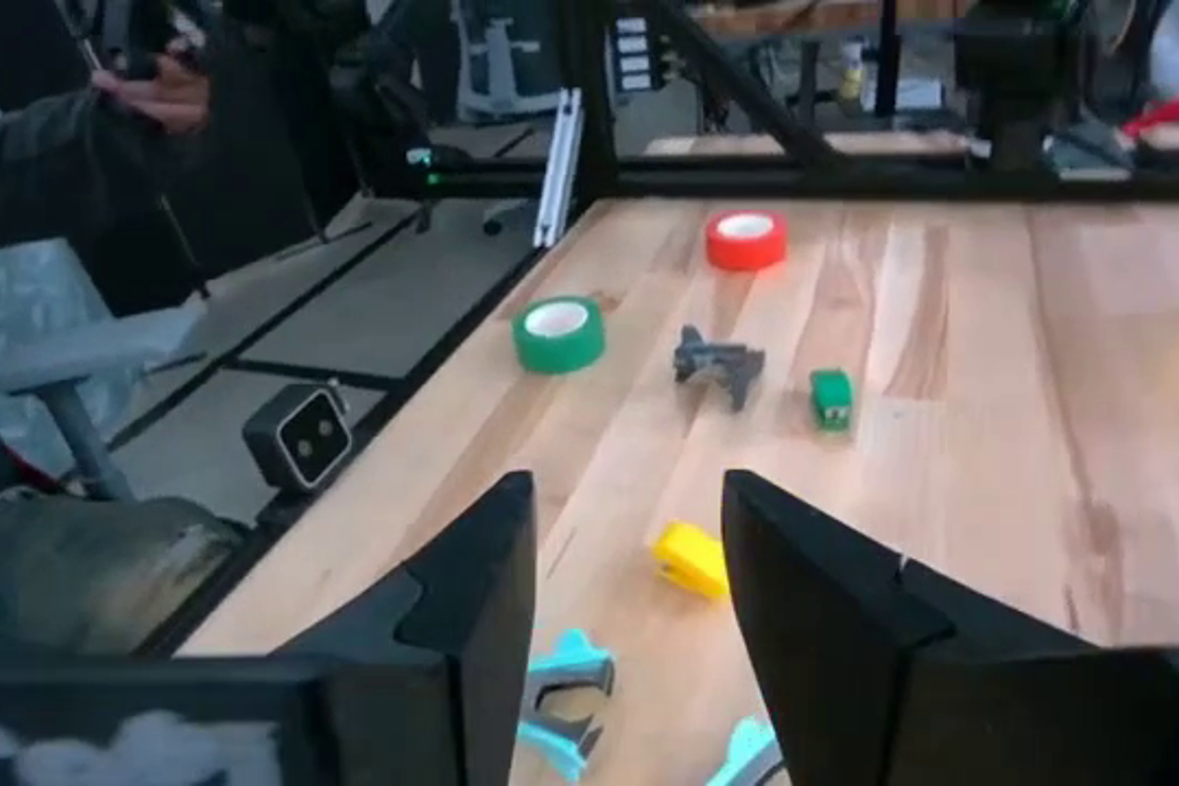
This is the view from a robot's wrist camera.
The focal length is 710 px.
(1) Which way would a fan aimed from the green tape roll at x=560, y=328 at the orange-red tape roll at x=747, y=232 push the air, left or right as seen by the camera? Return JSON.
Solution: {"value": "right"}
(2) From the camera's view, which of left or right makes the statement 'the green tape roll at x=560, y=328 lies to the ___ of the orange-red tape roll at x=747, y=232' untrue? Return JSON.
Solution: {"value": "right"}
